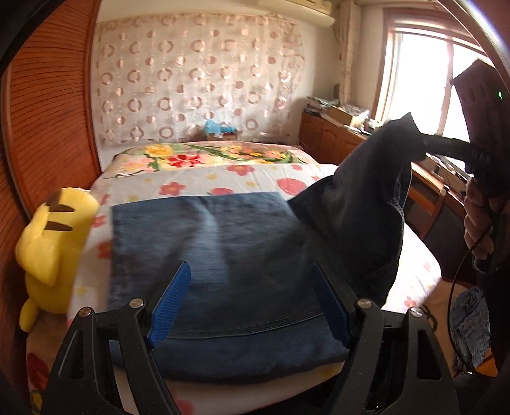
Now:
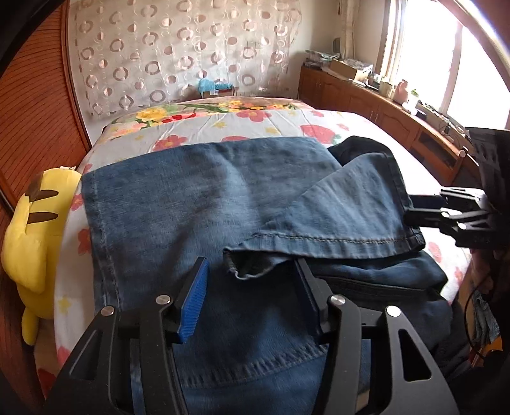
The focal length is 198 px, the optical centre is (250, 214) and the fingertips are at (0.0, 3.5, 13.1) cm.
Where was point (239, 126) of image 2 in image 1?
[226, 179]
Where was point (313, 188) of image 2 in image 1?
[264, 230]
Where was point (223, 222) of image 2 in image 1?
[198, 247]
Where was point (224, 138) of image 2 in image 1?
[212, 189]
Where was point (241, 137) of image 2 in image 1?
[226, 189]
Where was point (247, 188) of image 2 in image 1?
[217, 229]
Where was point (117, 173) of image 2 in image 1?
[134, 210]
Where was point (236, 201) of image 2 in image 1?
[208, 236]
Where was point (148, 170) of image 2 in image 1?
[154, 210]
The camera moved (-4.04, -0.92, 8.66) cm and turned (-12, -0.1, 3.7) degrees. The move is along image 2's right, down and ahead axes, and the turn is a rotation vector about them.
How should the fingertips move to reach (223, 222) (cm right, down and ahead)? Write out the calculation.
Match in image 1: (198, 247)
Lens distortion: too large to triangulate
Depth ≈ 13.8 cm
Right of the camera = (x - centre x) * depth / focal length = (223 - 250) * 13.8 / 198 = -1.9 cm
Down from the camera = (y - centre y) * depth / focal length = (222 - 214) * 13.8 / 198 = 0.6 cm
Offset = (right, down, depth) - fingertips = (-1.9, 0.6, 13.8) - (0.0, 3.5, 13.1) = (-1.9, -2.9, 0.7) cm
Between the fingers? no
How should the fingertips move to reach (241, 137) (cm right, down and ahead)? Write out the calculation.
Match in image 1: (226, 189)
Lens distortion: small
Corrected for the turn = (226, 189) rotated by (12, 0.1, -3.7) degrees = (222, 147)
Disparity in x = 222 - 241 = -19 px
Pixels from centre = 222 - 250 = -28 px
Depth = (focal length * move right - pixels from centre * move ahead) / disparity = (198 * (-4.04) - (-28) * 8.66) / (-19) = (-799.92 - (-242.48)) / (-19) = -557.44 / (-19) = 29.3 cm
Right of the camera ≈ -1.4 cm
Down from the camera ≈ -12.2 cm
Offset = (right, down, depth) - fingertips = (-1.4, -12.2, 29.3) - (0.0, 3.5, 13.1) = (-1.4, -15.7, 16.2) cm
Between the fingers? no
